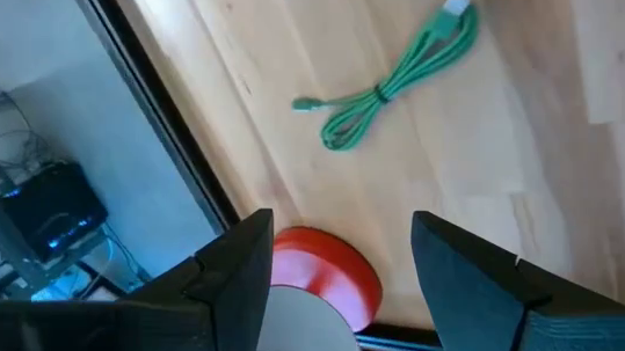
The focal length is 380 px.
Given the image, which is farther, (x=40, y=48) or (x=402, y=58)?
(x=40, y=48)

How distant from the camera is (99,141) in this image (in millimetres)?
2159

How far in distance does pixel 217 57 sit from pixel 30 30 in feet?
7.072

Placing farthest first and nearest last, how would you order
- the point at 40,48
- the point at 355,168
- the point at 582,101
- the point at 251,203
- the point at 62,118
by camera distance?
the point at 62,118, the point at 40,48, the point at 251,203, the point at 355,168, the point at 582,101

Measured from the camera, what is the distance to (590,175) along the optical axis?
254 millimetres

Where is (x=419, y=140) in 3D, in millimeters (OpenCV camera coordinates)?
(85, -28, 301)

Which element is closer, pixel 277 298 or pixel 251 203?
pixel 277 298

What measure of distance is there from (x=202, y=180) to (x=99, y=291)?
10.270 feet

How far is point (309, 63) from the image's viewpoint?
1.017 feet

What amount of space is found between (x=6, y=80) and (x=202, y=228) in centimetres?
150.2

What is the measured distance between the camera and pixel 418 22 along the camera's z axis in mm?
255

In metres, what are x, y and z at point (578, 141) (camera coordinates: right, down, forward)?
(0.176, -0.022, 0.247)

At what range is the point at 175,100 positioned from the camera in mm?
407

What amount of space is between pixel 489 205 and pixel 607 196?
7.6 cm

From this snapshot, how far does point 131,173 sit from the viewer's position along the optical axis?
7.178ft

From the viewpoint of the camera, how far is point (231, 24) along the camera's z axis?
1.067ft

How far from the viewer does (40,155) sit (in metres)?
2.517

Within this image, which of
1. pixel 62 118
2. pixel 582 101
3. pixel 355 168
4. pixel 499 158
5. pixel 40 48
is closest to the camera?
pixel 582 101

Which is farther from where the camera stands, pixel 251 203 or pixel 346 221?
pixel 251 203

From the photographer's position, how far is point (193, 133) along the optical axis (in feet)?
1.386

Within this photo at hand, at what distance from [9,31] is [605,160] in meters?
2.619

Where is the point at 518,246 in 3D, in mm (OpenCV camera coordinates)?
(169, 58, 308)

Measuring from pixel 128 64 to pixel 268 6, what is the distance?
184mm
